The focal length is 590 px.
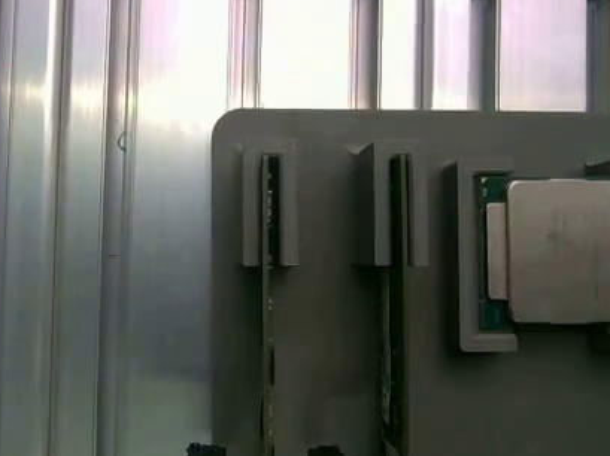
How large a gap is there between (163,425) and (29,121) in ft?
0.352

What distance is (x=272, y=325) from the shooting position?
0.575ft

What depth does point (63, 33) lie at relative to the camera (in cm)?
18.6

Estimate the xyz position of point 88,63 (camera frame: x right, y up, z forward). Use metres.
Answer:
(-0.071, 0.054, 0.187)

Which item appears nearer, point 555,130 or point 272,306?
point 272,306

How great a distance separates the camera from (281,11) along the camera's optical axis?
0.196 metres

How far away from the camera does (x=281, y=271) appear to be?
18.3 cm

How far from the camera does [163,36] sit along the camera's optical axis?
0.622 ft

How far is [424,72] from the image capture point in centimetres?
20.2

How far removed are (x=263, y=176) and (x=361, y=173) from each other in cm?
3.6

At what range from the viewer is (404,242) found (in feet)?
0.532

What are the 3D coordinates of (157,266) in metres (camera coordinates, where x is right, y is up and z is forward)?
(-0.047, -0.012, 0.184)

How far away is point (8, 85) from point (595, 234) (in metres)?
0.189

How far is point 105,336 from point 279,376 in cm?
5.7

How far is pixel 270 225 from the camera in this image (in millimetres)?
165

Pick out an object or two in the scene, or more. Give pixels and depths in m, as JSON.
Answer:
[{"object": "ram", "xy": [270, 298], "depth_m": 0.171}, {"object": "grey holder", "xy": [539, 447], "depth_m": 0.191}, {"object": "silver processor chip", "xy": [568, 251], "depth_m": 0.182}]
